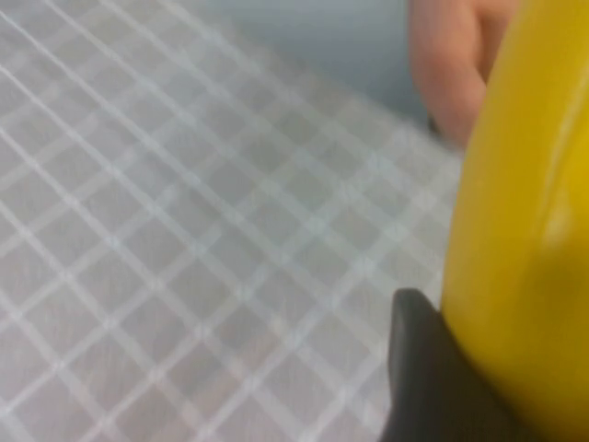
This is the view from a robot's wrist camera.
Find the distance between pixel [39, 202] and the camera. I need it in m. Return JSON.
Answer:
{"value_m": 0.331}
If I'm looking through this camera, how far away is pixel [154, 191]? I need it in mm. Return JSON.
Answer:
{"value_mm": 344}
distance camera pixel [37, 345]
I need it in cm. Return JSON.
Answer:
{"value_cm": 28.5}
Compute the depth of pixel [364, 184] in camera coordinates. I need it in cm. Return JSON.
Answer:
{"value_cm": 36.6}
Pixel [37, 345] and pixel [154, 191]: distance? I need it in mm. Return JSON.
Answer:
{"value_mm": 111}
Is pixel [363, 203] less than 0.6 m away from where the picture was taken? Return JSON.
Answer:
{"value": true}
